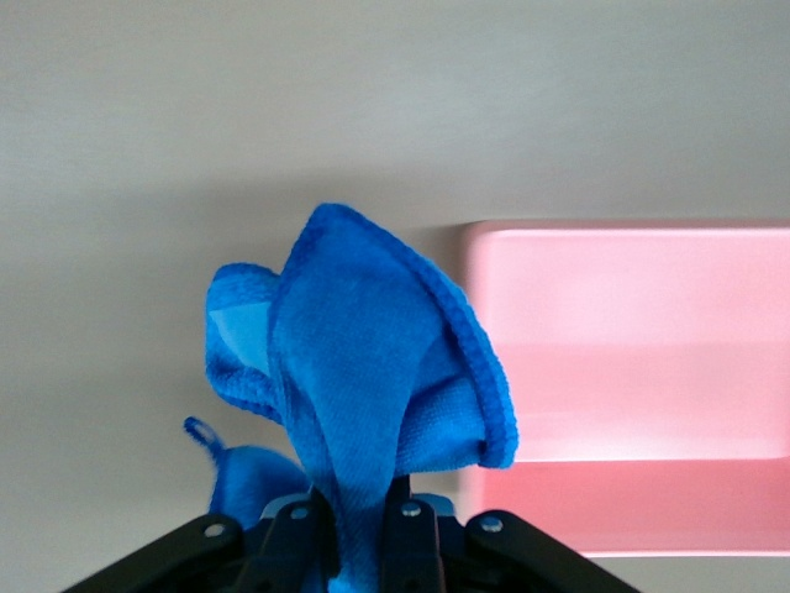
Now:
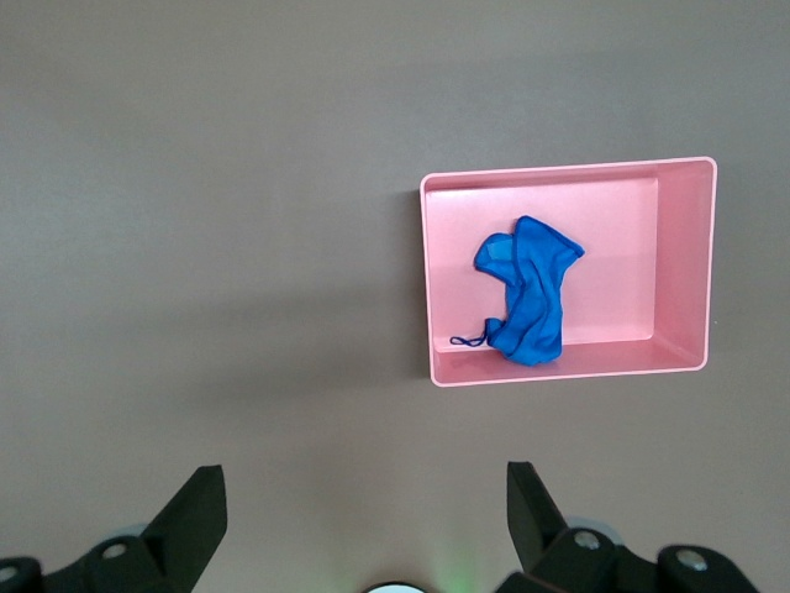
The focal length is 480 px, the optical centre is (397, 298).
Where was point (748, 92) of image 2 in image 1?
out of view
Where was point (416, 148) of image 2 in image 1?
[466, 154]
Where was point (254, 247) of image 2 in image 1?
[189, 301]
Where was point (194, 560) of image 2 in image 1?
on the gripper
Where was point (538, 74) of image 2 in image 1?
[697, 33]
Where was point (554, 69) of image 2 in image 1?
[728, 25]
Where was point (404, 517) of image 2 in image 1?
out of view
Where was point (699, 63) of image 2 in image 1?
out of view
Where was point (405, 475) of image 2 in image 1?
out of view
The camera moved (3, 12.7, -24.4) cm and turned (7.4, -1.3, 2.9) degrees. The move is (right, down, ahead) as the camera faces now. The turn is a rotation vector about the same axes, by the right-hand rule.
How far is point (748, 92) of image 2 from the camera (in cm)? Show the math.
Match in image 1: out of view, so can't triangulate
Estimated depth ≈ 58.6 cm
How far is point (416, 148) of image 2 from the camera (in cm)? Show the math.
Match in image 1: (466, 154)
Lens distortion: small
With the camera's turn undone = (466, 154) rotated by (-7.4, 1.3, -2.9) degrees = (469, 216)
Shift in y = 216 - 148 = 68 px
Pixels from centre = 216 - 298 = -82 px
Depth = (focal length · move down - pixels from centre · move ahead) / shift = (480 · 12.7 - (-82) · (-24.4)) / 68 = (6096 - 2000.8) / 68 = 4095.2 / 68 = 60.2 cm
